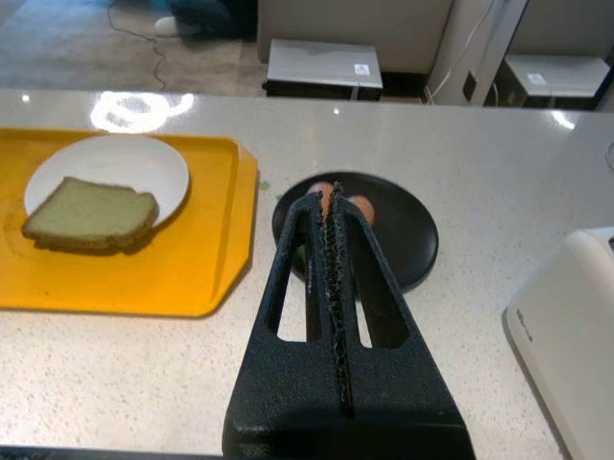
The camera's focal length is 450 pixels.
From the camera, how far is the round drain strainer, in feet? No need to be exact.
round drain strainer not found

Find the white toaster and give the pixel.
(x=613, y=341)

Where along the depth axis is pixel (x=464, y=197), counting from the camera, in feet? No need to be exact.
2

